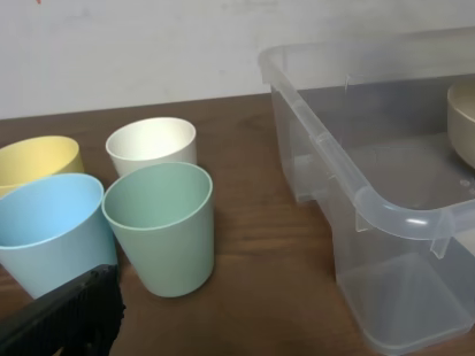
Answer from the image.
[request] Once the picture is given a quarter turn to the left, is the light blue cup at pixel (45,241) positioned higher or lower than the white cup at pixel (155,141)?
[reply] Lower
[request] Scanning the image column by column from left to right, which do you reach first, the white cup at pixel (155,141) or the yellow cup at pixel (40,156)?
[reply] The yellow cup
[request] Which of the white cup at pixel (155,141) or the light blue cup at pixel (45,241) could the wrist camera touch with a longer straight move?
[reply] The white cup
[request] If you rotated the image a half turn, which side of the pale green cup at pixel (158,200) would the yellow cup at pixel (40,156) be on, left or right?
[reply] Right
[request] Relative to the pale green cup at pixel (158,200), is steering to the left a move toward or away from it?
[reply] Toward
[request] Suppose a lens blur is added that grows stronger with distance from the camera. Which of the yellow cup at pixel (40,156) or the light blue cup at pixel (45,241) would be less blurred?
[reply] The light blue cup
